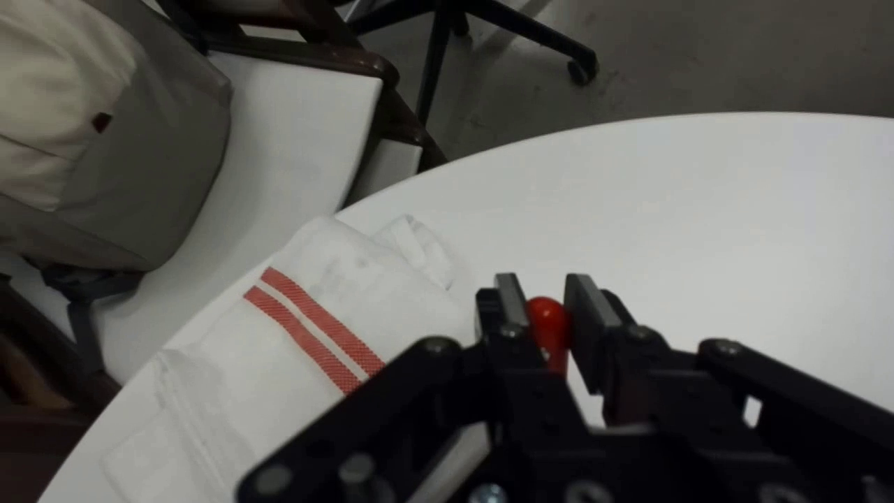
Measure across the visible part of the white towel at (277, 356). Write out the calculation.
Actual span ≈ 21.6 cm
Edges: (105, 470), (442, 248)
Span in pixels = √((442 − 105)² + (470 − 248)²) = 404 px
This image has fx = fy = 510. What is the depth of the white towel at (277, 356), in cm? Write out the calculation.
Distance from the camera = focal length × actual span ÷ span in pixels = 510 × 21.6 ÷ 404 = 27.3 cm
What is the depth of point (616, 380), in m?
0.13
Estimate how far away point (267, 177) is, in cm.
61.0
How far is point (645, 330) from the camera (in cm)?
13.1
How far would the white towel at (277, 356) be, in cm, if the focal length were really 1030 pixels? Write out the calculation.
Distance from the camera = focal length × actual span ÷ span in pixels = 1030 × 21.6 ÷ 404 = 55.1 cm
